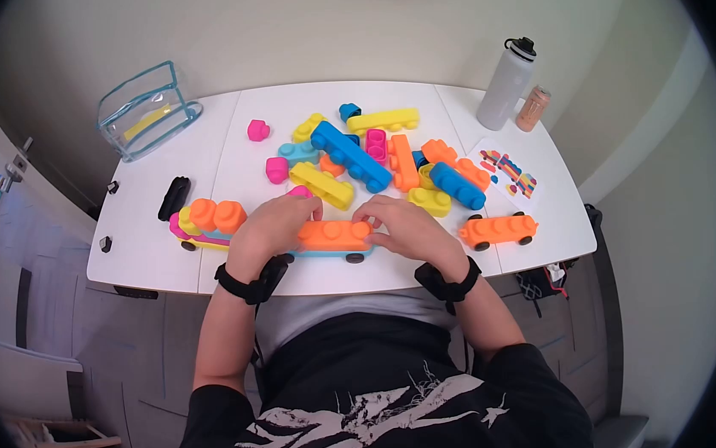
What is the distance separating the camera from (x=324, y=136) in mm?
460

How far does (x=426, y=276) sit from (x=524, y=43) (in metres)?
0.583

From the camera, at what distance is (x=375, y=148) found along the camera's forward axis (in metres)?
0.537

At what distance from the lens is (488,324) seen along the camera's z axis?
1.108 feet

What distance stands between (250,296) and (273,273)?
0.177 feet

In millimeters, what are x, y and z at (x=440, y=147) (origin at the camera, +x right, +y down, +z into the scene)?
(171, -155, 502)

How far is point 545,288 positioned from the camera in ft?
3.470

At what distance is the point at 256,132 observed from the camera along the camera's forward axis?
54.1cm

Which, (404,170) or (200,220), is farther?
(404,170)

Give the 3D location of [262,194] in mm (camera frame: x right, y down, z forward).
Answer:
(-197, -60, 517)

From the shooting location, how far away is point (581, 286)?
1159 millimetres

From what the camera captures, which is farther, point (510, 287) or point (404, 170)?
point (510, 287)

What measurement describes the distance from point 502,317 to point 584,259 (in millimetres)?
1537

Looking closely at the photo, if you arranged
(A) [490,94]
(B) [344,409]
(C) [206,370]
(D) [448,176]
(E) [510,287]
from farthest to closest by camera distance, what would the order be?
(E) [510,287] > (A) [490,94] > (D) [448,176] > (C) [206,370] > (B) [344,409]

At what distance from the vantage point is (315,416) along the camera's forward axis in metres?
0.244

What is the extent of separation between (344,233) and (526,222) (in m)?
0.395

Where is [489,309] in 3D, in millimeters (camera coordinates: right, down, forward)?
(195, 126, 339)

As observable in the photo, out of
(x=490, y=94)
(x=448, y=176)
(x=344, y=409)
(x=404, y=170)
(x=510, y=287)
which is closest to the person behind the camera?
(x=344, y=409)

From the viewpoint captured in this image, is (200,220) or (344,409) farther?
(200,220)

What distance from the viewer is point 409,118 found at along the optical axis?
0.599 metres

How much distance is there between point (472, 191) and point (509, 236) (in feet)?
0.414

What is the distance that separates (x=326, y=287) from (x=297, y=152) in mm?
281

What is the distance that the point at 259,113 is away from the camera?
0.623 m
